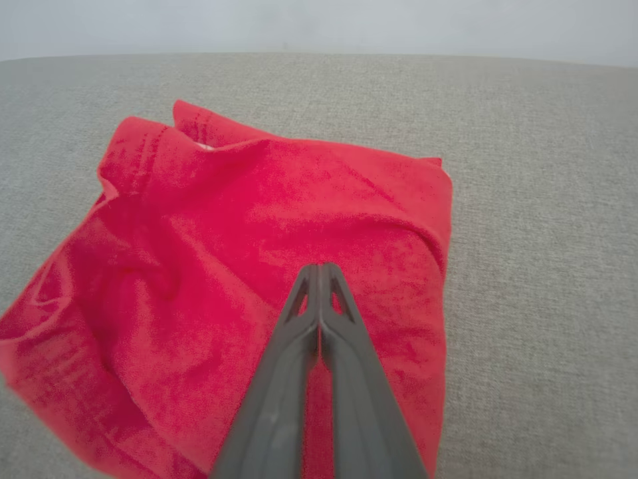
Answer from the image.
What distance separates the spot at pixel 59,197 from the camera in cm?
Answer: 22.9 cm
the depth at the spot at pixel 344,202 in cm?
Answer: 14.7 cm
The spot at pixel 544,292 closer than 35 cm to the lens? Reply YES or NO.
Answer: YES
